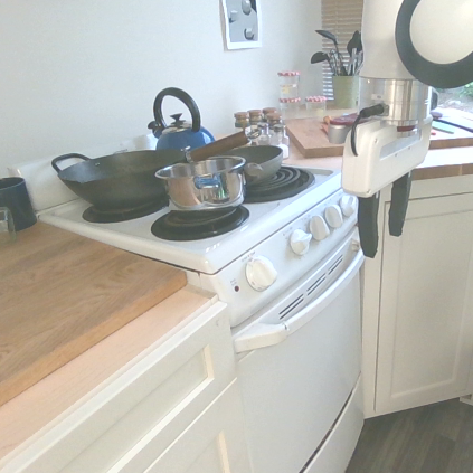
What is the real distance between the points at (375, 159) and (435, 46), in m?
0.148
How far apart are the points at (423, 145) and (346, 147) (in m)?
0.175
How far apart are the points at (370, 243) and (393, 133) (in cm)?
14.4
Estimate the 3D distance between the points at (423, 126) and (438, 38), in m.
0.238
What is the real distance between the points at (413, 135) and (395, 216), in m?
0.121
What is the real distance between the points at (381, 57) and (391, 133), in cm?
8.7
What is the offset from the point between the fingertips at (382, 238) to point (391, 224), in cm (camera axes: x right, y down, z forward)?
1.9, -2.0, 3.0
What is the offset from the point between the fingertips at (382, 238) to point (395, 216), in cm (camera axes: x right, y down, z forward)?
2.3, -3.1, 2.3
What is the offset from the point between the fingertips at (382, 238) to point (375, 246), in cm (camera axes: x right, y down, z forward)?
-1.9, 0.8, -4.6
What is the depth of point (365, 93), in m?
0.529
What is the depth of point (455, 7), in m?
0.369
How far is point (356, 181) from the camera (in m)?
0.502
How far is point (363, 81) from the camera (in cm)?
52.7
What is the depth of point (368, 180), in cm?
50.0
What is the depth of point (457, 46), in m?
0.377
